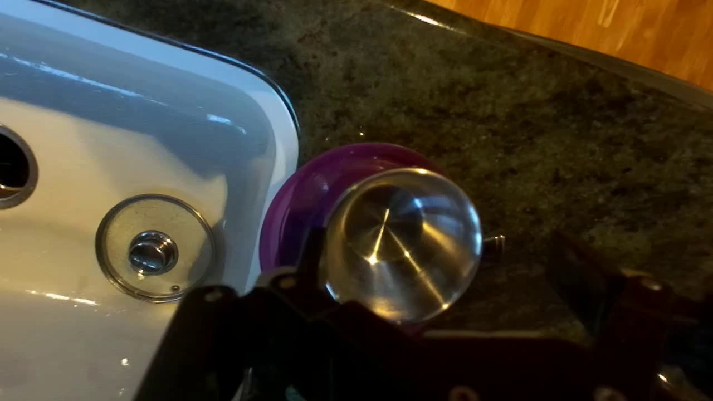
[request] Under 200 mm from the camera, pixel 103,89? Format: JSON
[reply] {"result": false}
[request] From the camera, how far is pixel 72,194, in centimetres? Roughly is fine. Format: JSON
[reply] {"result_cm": 54}
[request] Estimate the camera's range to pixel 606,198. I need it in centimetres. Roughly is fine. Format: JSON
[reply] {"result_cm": 40}
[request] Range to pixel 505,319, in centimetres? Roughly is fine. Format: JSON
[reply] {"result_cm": 42}
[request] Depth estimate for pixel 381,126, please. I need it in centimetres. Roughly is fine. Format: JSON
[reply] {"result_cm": 35}
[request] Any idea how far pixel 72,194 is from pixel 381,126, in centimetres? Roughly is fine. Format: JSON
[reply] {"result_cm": 44}
